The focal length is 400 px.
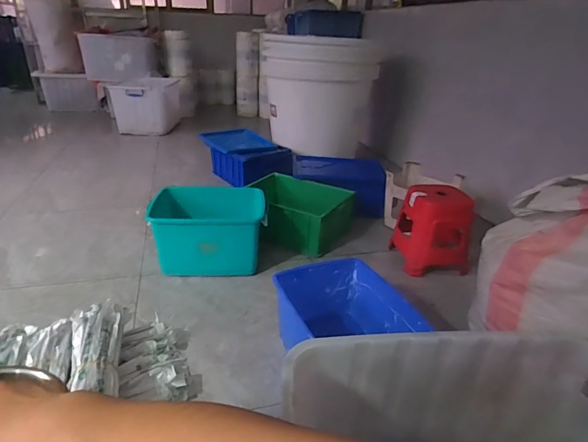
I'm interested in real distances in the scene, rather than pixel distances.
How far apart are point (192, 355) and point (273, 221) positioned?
830 millimetres

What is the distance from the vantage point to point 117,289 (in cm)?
164.1

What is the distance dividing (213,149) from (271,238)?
0.975 metres

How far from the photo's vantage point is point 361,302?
1.418 meters

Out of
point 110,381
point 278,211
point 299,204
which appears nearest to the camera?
point 110,381

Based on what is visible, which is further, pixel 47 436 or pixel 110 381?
pixel 110 381

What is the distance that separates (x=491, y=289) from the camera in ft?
3.561

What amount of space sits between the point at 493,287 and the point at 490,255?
0.289 feet

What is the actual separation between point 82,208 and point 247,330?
1.400m

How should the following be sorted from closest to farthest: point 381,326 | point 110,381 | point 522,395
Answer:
point 110,381 → point 522,395 → point 381,326

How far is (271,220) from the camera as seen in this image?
1.997 m

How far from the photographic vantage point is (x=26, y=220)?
6.694 ft

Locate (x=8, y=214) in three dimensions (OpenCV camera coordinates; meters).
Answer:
(-1.522, -0.033, 2.079)

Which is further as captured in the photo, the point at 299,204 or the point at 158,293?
the point at 299,204

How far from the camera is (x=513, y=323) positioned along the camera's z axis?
103.9 centimetres

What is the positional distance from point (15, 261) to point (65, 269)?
234mm

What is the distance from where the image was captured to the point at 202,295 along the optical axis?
5.303 feet

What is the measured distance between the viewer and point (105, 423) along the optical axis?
9.93 inches

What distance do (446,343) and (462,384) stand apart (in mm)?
135

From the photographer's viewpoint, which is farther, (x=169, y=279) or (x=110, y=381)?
(x=169, y=279)

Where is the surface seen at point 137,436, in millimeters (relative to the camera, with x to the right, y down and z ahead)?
(-98, 135, 243)

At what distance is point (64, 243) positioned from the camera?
73.83 inches

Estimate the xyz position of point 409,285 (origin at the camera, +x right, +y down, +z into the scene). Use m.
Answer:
(0.493, 0.277, 1.705)
